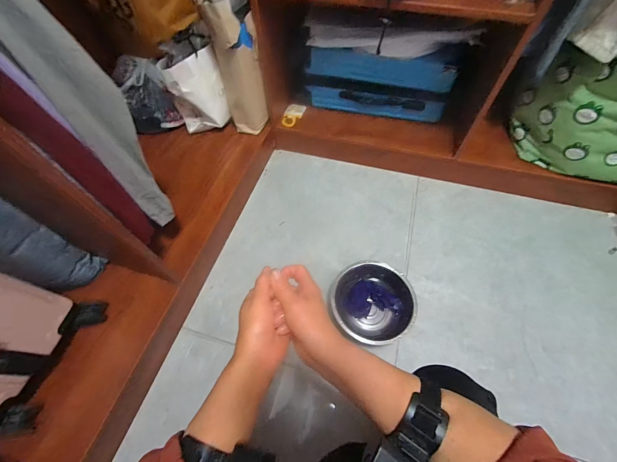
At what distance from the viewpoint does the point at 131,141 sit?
0.57m

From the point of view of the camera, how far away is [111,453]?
60.4 centimetres

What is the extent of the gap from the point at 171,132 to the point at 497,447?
120.9 centimetres

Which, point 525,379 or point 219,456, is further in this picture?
point 525,379

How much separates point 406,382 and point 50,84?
65.7 cm

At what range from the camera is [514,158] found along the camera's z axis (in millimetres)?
974

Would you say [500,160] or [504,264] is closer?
[504,264]

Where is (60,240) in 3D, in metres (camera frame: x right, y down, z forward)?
(-0.572, 0.022, 0.628)

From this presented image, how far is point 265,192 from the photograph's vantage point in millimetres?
1030

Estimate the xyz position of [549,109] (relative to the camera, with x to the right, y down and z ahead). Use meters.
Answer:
(0.711, -0.360, 0.802)

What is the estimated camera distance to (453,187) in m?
1.02

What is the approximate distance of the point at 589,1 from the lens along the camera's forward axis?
0.62 meters

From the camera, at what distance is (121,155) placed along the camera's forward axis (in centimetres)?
56.0

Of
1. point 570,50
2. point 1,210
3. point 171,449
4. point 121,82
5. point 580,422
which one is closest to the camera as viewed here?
point 171,449

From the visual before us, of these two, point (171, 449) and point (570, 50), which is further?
point (570, 50)

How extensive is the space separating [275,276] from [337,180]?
2.580 feet

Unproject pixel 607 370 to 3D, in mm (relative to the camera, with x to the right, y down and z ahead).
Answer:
(775, 363, 706)

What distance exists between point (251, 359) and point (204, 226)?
0.62 metres

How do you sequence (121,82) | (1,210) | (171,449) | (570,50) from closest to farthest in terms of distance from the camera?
(171,449) < (1,210) < (570,50) < (121,82)

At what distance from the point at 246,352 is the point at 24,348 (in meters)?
0.57

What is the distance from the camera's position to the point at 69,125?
473 mm

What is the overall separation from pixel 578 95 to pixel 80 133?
121.0cm

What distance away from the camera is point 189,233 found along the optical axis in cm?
81.0
